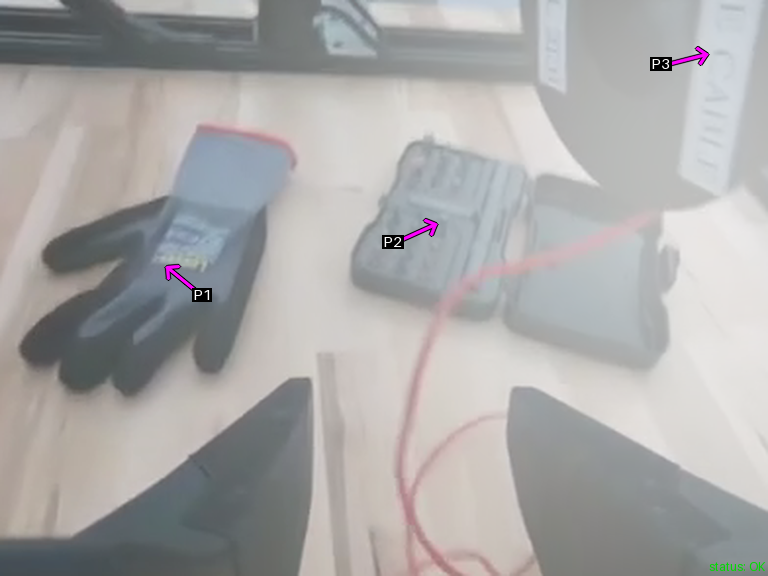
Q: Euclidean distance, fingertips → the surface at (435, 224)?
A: 30.8 cm
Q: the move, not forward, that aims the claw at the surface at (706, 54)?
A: 4.3 cm to the right, then 5.7 cm up
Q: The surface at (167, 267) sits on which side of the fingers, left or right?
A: left
